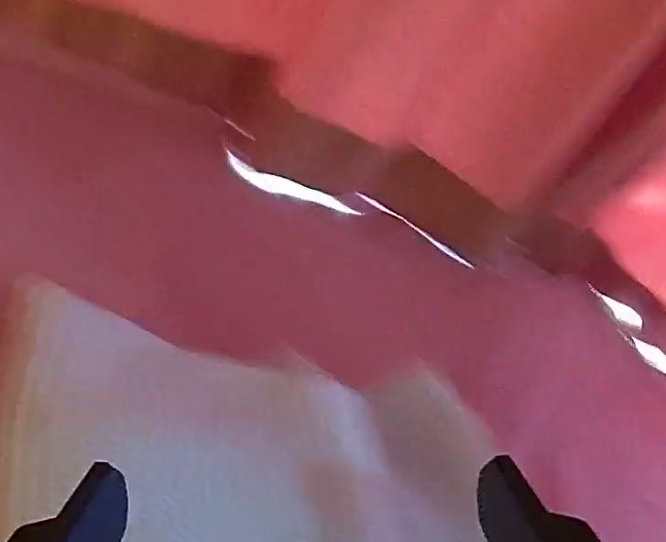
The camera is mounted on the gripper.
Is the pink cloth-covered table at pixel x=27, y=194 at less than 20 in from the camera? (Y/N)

Y

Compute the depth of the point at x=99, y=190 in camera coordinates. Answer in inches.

14.5 in, roughly.

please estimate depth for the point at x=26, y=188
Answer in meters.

Somewhere near 0.335 m.

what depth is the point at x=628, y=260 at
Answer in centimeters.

63.3 cm, roughly.

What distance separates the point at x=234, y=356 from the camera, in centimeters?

32.5 cm from the camera.

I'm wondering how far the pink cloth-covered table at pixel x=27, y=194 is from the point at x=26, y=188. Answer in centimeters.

About 0.6 cm apart.

